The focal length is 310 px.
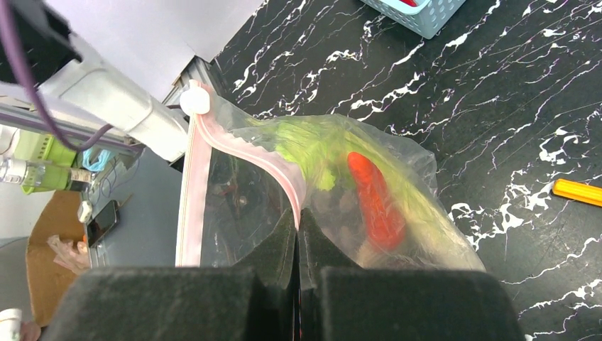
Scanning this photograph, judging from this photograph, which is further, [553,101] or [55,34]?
[553,101]

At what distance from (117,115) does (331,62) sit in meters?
0.341

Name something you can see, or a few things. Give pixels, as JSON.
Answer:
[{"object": "red chili", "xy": [376, 195]}, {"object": "pink zipper", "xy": [244, 152]}, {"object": "green leek", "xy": [305, 142]}]

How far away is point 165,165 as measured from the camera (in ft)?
2.393

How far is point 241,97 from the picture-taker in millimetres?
636

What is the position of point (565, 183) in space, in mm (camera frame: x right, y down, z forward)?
(279, 11, 321)

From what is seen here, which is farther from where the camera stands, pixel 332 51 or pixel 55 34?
pixel 332 51

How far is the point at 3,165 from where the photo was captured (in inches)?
31.19

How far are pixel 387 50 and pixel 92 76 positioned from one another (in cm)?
39.8

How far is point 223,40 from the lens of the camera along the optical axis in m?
0.705

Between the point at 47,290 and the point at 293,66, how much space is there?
1.265 metres

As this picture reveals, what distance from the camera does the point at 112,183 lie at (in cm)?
84.9

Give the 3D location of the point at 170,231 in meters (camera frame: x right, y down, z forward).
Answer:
(-0.289, 0.128, 0.674)

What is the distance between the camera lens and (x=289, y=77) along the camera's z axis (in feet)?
1.890

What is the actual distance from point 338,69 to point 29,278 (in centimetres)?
133.3

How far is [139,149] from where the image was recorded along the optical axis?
2.636 ft

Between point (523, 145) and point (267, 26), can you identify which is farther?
point (267, 26)

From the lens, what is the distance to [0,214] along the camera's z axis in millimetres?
1137
